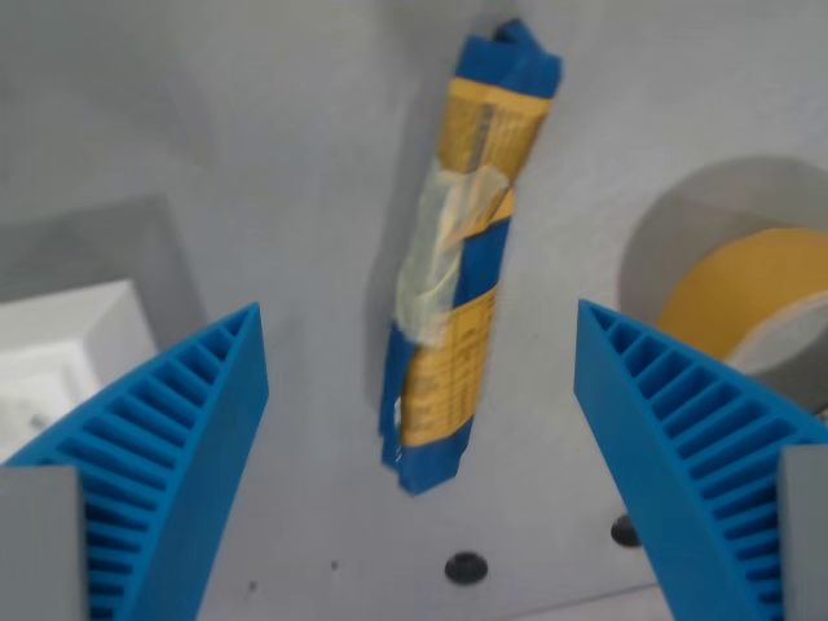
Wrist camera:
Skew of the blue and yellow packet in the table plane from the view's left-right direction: 81 degrees
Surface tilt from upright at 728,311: 2 degrees
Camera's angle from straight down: 24 degrees
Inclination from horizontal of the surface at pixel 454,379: 41 degrees
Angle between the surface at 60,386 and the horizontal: 13 degrees
